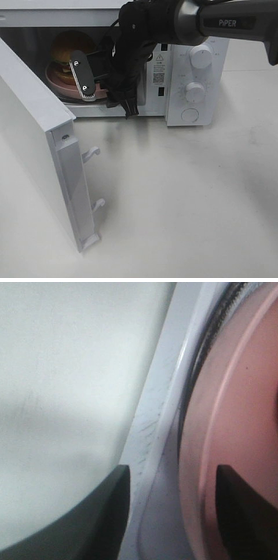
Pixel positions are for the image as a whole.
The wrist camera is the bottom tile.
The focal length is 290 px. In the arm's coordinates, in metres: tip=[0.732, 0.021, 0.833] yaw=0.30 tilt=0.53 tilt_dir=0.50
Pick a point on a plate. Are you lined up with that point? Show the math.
Plate: pixel (244, 427)
Spot straight below the gripper: (174, 484)
Error right in the image ≈ 0.059 m
Error up in the image ≈ 0.009 m
Image right, in the arm's axes = (cos(yaw), sin(yaw)) = (cos(0.30), sin(0.30)) = (0.955, 0.296)
Image up, in the arm's axes = (-sin(yaw), cos(yaw)) = (-0.296, 0.955)
Move = error right × image right + error up × image up = 0.059 × (0.955, 0.296) + 0.009 × (-0.296, 0.955) = (0.054, 0.026) m
Goal = tip + move = (0.732, 0.021) + (0.054, 0.026) = (0.786, 0.047) m
Distance to move = √(0.054² + 0.026²) = 0.060 m
Lined up (within 0.02 m)? 0.060 ≥ 0.02, so no
